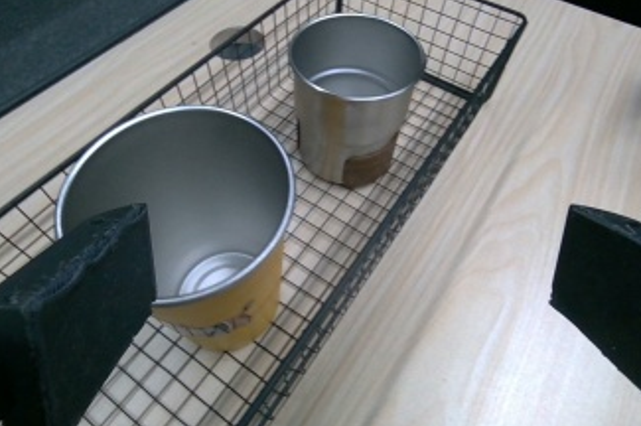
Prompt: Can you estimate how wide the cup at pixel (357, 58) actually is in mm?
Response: About 66mm.

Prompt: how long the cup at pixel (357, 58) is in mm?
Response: About 105mm.

